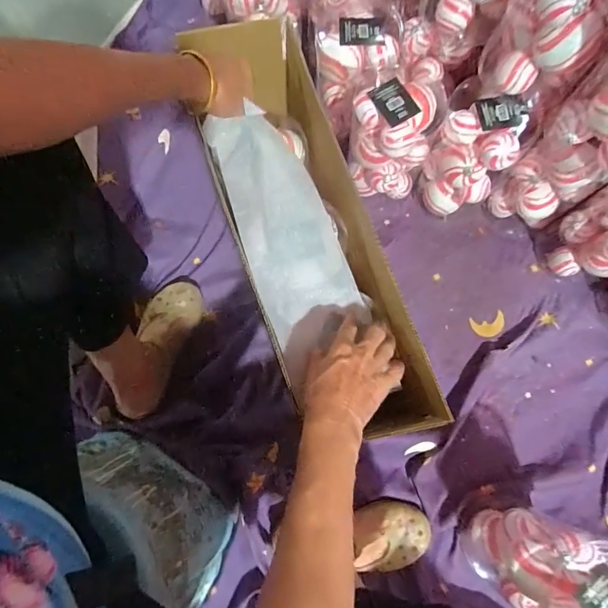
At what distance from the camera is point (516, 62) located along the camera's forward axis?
19.97 inches

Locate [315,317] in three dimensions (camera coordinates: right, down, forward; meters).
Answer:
(0.014, 0.016, 0.482)

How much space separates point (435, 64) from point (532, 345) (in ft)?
1.577

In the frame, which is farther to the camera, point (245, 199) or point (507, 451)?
point (507, 451)

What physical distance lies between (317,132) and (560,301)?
0.504 m

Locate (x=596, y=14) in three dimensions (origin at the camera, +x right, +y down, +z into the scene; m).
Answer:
(0.312, -0.308, 0.434)

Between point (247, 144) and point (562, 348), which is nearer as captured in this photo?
point (247, 144)

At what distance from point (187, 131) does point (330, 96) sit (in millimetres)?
288

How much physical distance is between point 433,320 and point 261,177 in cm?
38.8

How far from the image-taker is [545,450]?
656mm

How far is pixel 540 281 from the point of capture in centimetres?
71.3

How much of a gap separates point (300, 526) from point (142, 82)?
36.4 centimetres

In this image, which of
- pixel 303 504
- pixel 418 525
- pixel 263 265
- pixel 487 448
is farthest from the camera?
pixel 487 448

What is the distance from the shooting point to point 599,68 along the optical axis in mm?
458

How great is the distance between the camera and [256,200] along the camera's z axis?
20.40 inches

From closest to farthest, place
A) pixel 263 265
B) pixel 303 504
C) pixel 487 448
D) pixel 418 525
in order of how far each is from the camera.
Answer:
pixel 303 504 → pixel 263 265 → pixel 418 525 → pixel 487 448

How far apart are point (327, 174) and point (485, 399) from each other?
1.444ft

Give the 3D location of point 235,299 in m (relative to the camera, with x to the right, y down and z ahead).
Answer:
(-0.121, -0.009, 0.716)

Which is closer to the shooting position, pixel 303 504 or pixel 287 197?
pixel 303 504

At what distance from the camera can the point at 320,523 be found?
29.1 cm

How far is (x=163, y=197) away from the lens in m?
0.766

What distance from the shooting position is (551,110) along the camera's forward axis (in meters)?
0.554

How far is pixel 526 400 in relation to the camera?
675 millimetres
